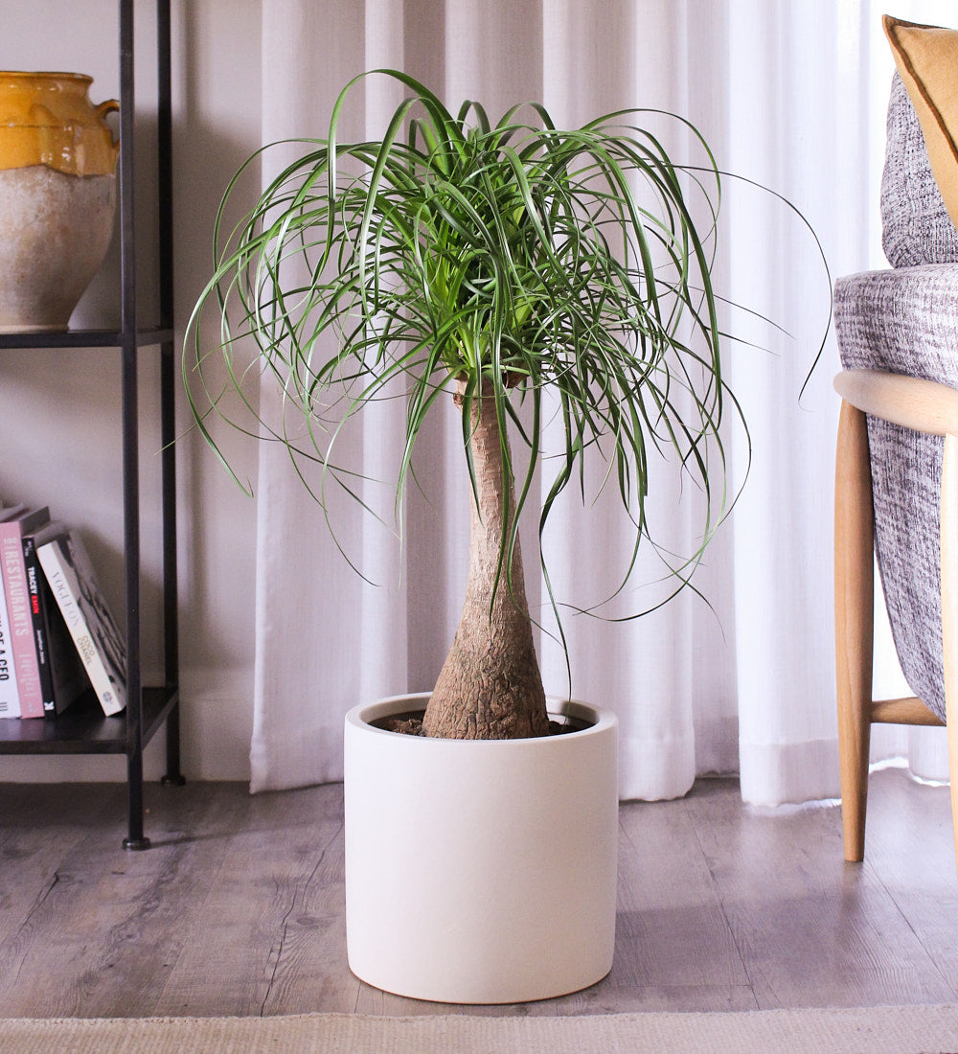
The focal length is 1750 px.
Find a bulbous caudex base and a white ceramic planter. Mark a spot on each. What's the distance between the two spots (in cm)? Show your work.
Bulbous caudex base: pixel (490, 617), depth: about 188.3 cm
White ceramic planter: pixel (480, 860), depth: about 181.3 cm
Difference across the image: about 24.9 cm
Depth difference = 188.3 - 181.3 = 7.0 cm
Straight-line distance = sqrt(difference across the image^2 + depth difference^2) = sqrt(24.9^2 + 7.0^2) = 25.9 cm
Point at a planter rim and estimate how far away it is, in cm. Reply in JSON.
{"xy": [532, 742], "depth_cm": 181.2}
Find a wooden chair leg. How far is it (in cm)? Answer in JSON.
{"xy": [854, 620], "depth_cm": 217.2}
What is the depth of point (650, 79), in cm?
241.4
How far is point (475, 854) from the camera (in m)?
1.811
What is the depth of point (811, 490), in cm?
252.6
